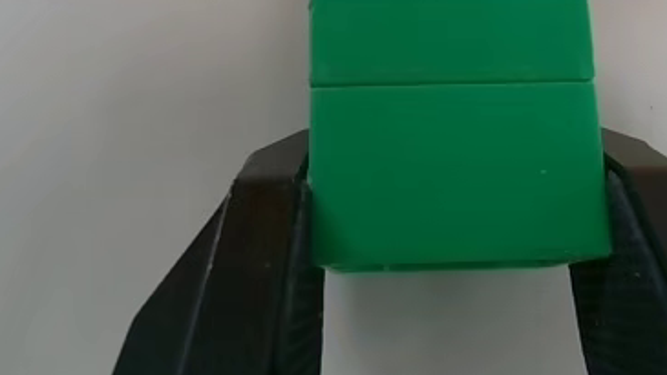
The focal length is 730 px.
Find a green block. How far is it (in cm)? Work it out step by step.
Position in the image: (428, 174)
Edges: (309, 180), (602, 172)
Apparent size = sqrt((602 - 309)^2 + (180 - 172)^2) = 293 px
Real size ≈ 3.1 cm
Distance from the camera = focal length * real size / apparent size = 730 * 3.1 / 293 = 7.7 cm
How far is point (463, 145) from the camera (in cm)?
7.9
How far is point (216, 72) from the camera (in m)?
0.117
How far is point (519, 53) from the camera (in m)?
0.082
